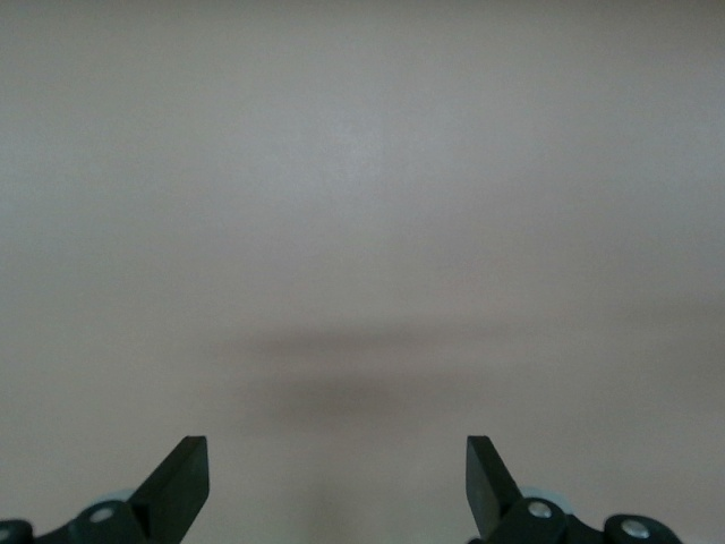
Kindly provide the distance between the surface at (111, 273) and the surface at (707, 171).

Approximately 84.0 centimeters

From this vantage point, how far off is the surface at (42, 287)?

Approximately 61.2 centimeters

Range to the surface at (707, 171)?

Approximately 60.1 centimeters

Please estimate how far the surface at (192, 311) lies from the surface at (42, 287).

Approximately 21.3 centimeters

